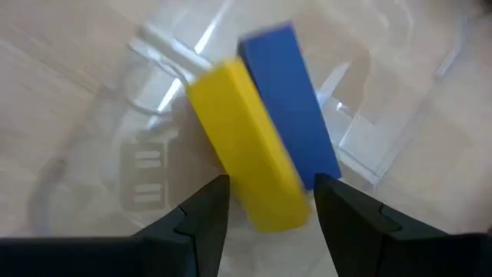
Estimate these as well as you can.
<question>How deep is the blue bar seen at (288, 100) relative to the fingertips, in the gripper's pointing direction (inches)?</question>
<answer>0.4 inches or so.</answer>
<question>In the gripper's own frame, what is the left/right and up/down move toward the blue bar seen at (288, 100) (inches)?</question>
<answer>It's 0.3 inches to the right and 1.4 inches up.</answer>
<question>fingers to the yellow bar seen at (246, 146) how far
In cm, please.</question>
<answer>Roughly 2.1 centimetres.</answer>
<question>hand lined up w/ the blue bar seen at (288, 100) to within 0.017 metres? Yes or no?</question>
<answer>no</answer>
